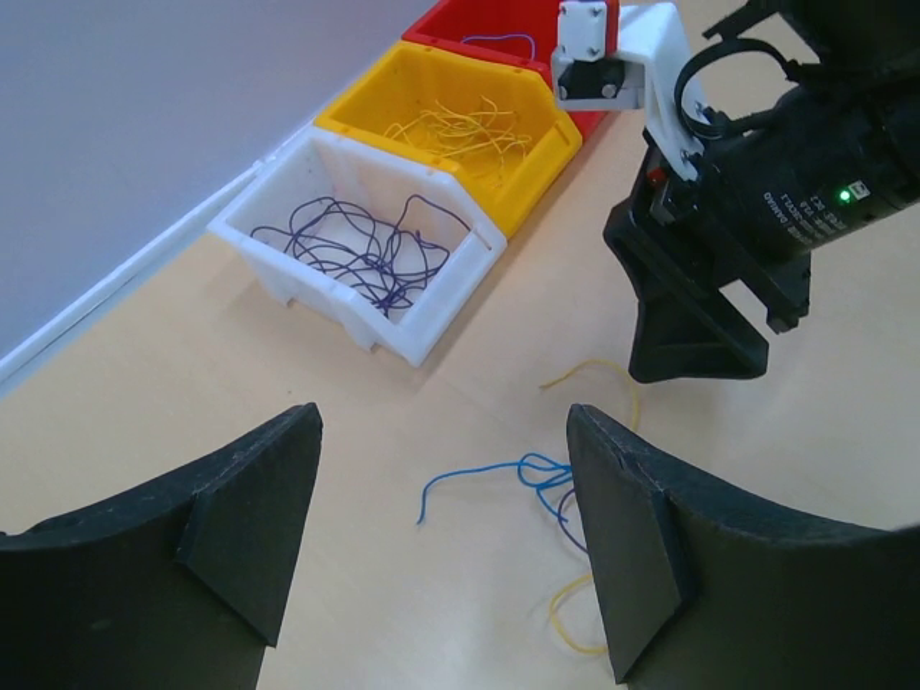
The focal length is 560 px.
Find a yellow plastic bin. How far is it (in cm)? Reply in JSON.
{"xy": [480, 121], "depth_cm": 49.9}
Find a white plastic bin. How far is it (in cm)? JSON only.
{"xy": [321, 164], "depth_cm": 45.7}
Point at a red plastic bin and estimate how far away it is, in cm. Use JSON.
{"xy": [454, 20], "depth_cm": 51.8}
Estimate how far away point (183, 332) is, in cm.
46.2
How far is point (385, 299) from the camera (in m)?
0.434
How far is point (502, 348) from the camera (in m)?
0.410
